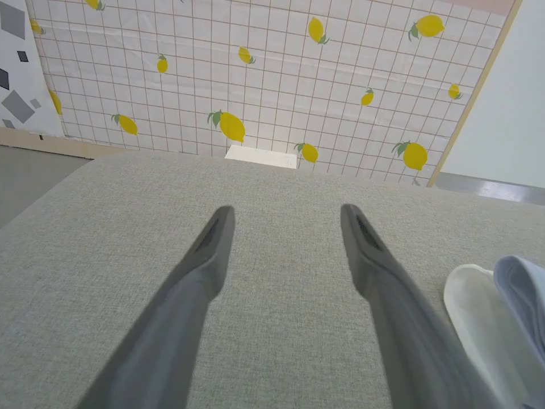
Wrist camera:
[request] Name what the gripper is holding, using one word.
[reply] Nothing
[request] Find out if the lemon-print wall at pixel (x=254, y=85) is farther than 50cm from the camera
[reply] Yes.
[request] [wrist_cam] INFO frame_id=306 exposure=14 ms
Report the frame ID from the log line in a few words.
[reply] Frame ID 306
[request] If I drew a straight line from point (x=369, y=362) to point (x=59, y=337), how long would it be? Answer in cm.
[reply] Approximately 20.0cm.
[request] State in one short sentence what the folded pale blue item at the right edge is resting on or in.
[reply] The folded pale blue item is on a white dish-like object.
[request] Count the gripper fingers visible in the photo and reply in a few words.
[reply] Two fingers
